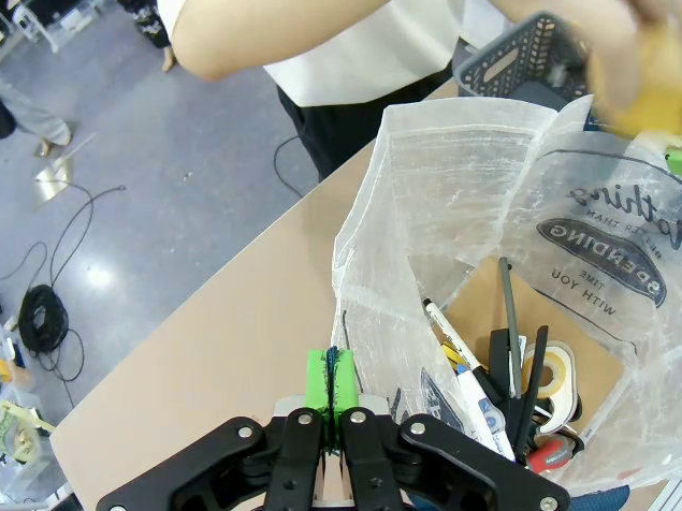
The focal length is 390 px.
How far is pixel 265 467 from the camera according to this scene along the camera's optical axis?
101 mm

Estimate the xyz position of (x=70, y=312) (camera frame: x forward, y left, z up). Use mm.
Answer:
(1492, 1257, -262)

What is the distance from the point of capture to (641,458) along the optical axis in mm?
302

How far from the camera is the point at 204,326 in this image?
1.440ft

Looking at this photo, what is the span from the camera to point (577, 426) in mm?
343

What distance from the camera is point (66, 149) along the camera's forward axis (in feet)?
6.20

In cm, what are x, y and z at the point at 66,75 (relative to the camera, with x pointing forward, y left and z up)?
(223.4, 210.4, 140.2)

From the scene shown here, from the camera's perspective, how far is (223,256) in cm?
147.2

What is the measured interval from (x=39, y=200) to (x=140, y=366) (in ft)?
6.86

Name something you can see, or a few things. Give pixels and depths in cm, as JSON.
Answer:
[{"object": "tape roll", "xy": [551, 375], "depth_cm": 36.6}, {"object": "marker", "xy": [453, 340], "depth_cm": 37.1}]

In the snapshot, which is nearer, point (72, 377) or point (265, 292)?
point (265, 292)

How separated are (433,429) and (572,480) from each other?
1.227 feet

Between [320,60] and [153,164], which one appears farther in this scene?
[153,164]

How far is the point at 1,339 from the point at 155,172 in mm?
1253

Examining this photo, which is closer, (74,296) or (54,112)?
(74,296)

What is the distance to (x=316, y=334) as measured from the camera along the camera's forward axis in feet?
1.37

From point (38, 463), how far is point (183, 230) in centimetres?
133.3

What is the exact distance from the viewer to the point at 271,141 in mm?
1635
